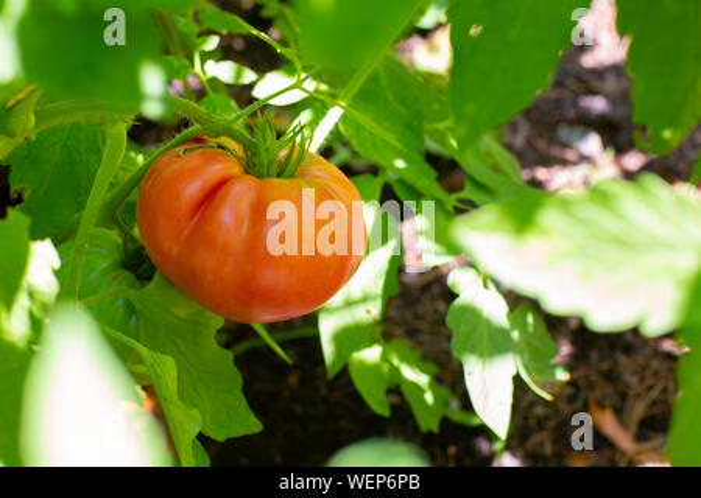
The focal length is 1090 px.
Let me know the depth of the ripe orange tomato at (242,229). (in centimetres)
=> It's 42.3 centimetres away.
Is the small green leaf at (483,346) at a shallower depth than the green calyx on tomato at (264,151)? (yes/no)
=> no
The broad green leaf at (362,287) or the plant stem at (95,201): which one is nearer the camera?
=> The plant stem, it seems.
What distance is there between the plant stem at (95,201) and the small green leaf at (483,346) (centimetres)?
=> My estimate is 20.2 centimetres.
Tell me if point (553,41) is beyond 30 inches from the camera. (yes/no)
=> no
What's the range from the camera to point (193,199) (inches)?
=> The depth is 16.6 inches.
